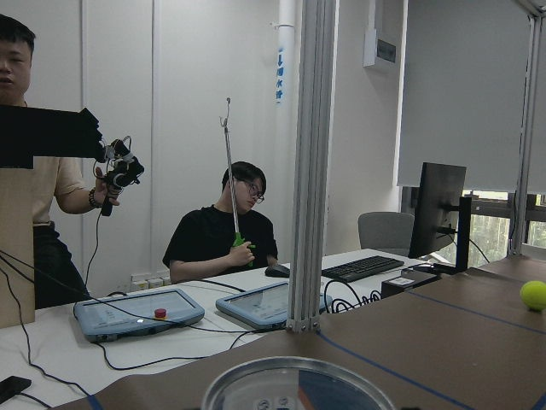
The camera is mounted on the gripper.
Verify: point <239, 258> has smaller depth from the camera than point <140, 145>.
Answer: yes
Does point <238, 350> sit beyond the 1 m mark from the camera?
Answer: no
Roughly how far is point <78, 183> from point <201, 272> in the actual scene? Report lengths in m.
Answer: 0.58 m
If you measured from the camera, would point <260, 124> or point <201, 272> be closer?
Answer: point <201, 272>
